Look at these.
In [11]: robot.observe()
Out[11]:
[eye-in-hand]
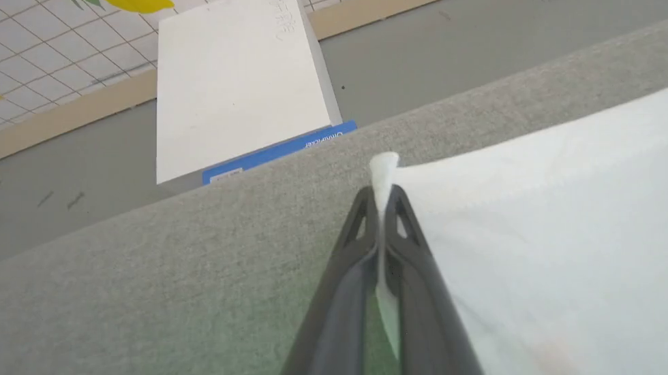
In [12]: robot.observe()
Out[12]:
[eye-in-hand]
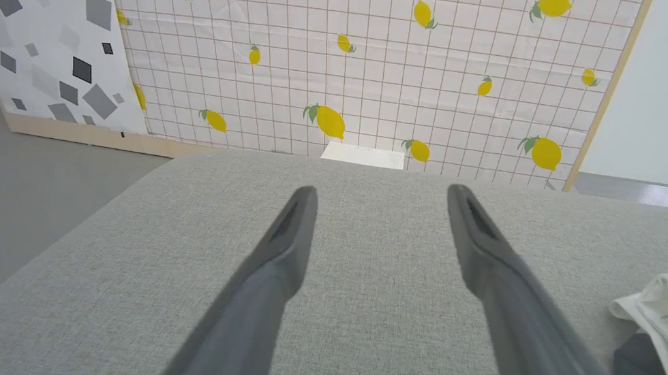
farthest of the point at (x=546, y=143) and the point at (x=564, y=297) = point at (x=546, y=143)
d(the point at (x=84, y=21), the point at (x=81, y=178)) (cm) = 44.9
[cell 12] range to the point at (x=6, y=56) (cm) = 105.3
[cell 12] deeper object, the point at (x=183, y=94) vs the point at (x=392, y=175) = point at (x=183, y=94)
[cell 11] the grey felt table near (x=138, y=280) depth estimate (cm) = 13.2
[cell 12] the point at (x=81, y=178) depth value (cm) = 106.0
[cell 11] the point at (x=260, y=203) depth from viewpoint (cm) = 13.1
